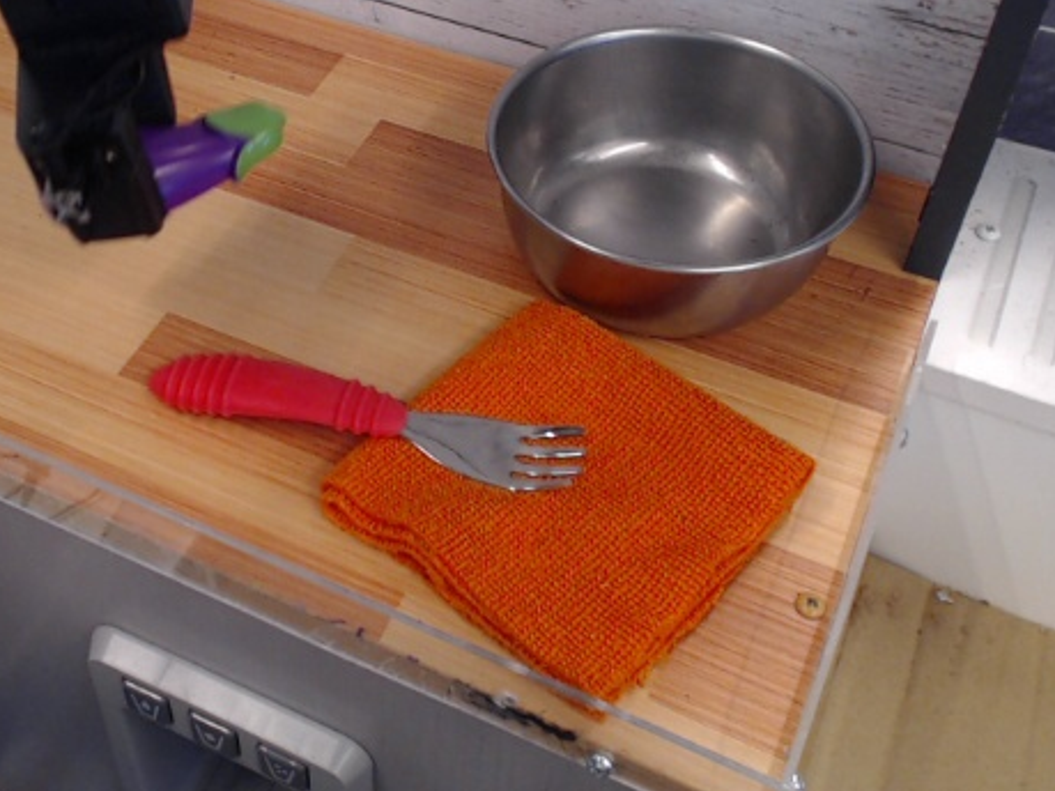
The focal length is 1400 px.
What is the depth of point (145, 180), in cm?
38.9
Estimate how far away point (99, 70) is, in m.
0.36
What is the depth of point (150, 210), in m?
0.40
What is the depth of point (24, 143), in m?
0.35
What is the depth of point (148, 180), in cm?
39.2
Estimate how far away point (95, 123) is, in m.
0.37
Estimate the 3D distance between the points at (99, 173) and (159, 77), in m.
0.06
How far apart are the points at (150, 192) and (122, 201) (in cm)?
1.0
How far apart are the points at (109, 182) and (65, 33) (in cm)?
4.2
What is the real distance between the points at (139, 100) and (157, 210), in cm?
4.8
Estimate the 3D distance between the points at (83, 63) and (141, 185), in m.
0.04
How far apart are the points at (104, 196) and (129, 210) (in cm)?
0.9
